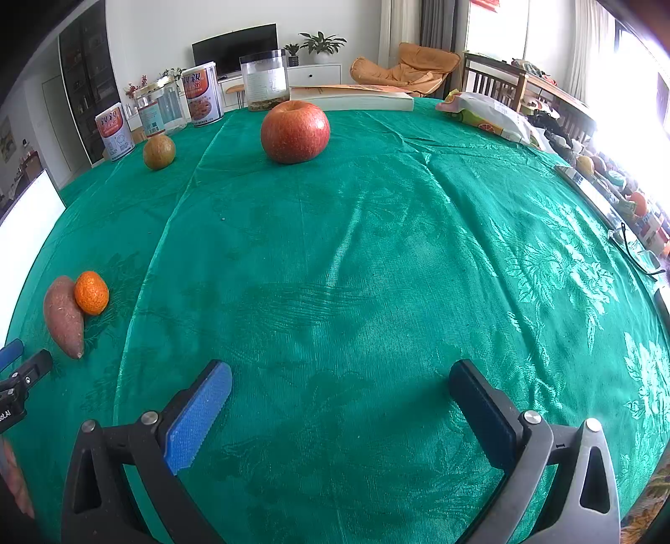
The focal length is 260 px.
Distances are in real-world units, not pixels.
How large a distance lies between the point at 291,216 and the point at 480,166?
213mm

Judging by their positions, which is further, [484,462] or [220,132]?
[220,132]

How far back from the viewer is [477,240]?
0.161 metres

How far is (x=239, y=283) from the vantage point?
0.465 feet

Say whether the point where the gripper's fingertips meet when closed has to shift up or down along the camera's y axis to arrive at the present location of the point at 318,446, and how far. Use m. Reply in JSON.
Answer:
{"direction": "down", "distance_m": 0.029}

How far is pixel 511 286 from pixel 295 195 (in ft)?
0.552

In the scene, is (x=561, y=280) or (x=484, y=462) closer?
(x=484, y=462)

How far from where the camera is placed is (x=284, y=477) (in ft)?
0.274

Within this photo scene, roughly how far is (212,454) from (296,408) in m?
0.046

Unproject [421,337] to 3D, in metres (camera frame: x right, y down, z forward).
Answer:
(0.041, 0.025, 0.121)

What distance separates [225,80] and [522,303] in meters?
2.880

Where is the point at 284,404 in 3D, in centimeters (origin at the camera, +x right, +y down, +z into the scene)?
(-2.4, 5.1, 10.3)

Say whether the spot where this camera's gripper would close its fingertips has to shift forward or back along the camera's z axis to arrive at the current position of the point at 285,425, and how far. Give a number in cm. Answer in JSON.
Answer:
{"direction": "back", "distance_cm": 3.2}

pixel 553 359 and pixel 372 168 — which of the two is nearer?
pixel 553 359

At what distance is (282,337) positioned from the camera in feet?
0.401

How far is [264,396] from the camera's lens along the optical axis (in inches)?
4.12

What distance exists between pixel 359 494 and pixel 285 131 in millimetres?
249

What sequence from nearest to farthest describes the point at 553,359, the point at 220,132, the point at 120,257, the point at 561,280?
the point at 553,359
the point at 561,280
the point at 120,257
the point at 220,132

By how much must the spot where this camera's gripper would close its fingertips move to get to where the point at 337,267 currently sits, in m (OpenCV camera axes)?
(-0.002, -0.048, 0.018)

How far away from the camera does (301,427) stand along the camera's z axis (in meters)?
0.097

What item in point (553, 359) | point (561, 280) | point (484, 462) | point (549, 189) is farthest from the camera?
point (549, 189)

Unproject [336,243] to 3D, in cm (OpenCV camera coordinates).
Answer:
(-0.1, -2.7, 15.9)

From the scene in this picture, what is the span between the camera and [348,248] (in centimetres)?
15.6

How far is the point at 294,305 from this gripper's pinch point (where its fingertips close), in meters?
0.037

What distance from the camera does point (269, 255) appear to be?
0.505 ft

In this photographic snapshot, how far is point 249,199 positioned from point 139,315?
0.122 meters

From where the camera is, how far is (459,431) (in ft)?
0.304
